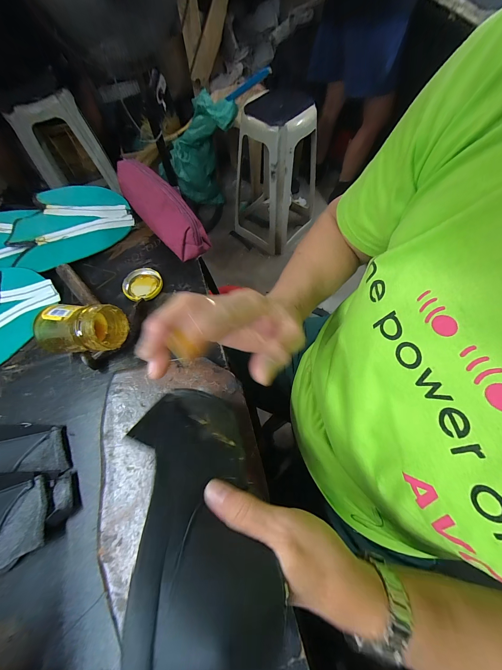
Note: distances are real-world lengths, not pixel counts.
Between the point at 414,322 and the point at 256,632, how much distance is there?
0.208 meters

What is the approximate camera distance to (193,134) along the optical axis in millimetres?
1162

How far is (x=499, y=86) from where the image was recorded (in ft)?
0.460

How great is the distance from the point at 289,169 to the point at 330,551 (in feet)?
3.898

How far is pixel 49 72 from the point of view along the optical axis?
1.118 m

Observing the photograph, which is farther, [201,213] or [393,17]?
[201,213]

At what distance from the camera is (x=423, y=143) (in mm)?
181

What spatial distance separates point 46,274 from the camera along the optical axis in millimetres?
409

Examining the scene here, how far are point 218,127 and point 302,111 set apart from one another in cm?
40.6

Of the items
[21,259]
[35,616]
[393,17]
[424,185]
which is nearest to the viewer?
[424,185]

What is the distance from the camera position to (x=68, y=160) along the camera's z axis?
1.624m

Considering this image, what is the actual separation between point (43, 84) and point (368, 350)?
1772mm

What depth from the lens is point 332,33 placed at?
929mm

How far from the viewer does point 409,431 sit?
20.2 centimetres

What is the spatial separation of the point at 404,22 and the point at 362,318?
1.324 metres

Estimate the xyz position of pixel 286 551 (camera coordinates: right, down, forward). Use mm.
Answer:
(22, 135, 161)

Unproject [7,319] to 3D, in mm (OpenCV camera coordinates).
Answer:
(-363, -24, 386)

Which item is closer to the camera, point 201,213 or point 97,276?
point 97,276

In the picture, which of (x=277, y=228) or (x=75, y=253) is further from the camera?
(x=277, y=228)

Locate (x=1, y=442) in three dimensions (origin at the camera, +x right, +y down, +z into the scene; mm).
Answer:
(-295, 127, 305)

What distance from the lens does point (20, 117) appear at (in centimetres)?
107.8

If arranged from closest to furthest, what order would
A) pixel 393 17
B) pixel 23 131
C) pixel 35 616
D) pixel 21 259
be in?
1. pixel 35 616
2. pixel 21 259
3. pixel 393 17
4. pixel 23 131

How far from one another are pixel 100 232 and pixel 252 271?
0.892m
